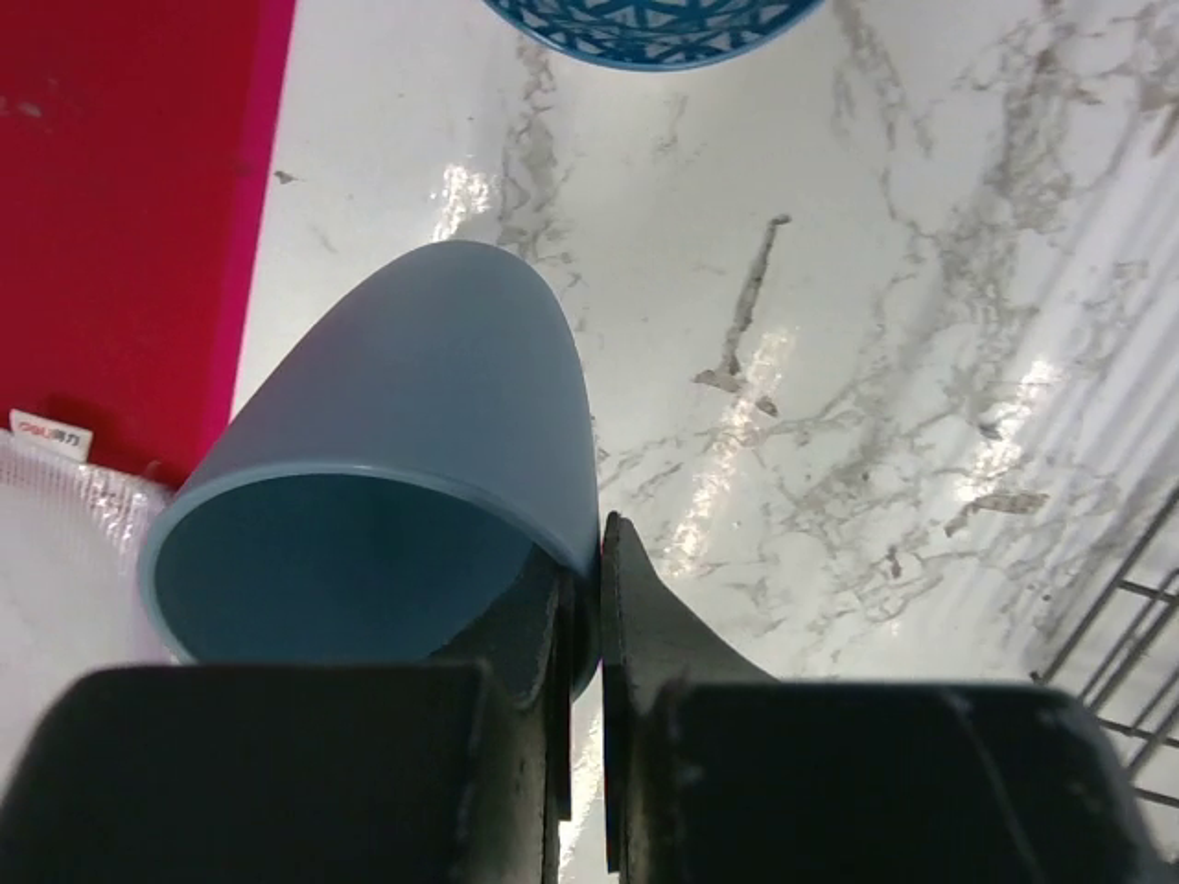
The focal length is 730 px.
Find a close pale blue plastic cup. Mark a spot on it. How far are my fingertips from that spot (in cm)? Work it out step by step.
Where the fingertips would meet: pixel (592, 535), depth ≈ 14.9 cm
Close pale blue plastic cup: pixel (374, 498), depth ≈ 17.1 cm
Forward = object depth − fingertip depth = 17.1 − 14.9 = 2.2 cm
Right of the fingertips ≈ -5.2 cm
Down from the fingertips ≈ -0.6 cm
Total distance = √(forward² + right² + down²) = √(2.2² + (-5.2)² + (-0.6)²) = 5.7 cm
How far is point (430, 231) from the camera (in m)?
0.237
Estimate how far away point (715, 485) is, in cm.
27.3
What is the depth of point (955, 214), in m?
0.235
